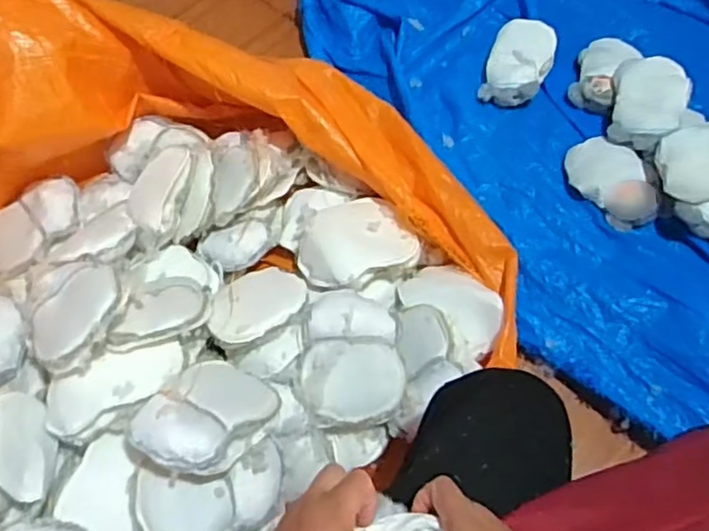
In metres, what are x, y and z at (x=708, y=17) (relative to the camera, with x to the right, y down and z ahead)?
(0.703, -0.493, 1.170)

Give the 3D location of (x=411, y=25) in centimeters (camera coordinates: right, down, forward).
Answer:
(11.7, -49.1, 122.4)

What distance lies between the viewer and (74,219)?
3.467ft

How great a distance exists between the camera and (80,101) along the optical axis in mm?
962

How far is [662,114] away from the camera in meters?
1.001

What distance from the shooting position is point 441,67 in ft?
3.940

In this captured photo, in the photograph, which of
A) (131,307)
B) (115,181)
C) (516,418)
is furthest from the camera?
(115,181)

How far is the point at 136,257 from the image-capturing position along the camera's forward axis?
103.8 cm

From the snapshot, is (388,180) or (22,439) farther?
(388,180)

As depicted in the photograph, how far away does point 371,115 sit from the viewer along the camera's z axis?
100.3cm

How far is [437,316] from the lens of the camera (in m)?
0.883

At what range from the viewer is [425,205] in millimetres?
928

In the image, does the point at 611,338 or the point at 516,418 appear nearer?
the point at 516,418

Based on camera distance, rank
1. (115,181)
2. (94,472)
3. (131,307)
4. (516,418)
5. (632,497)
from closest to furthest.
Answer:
(632,497), (516,418), (94,472), (131,307), (115,181)

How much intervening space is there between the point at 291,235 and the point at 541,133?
49.4 cm

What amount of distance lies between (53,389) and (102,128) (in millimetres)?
424

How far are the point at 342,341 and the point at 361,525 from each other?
35.3 centimetres

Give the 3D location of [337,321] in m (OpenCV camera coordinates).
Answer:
(-0.021, 0.071, 0.855)

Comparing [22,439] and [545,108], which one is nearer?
[22,439]

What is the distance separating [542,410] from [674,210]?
49.4 cm

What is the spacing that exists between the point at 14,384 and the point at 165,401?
270mm

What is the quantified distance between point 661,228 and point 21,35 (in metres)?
1.021

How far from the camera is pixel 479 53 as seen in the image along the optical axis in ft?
3.918
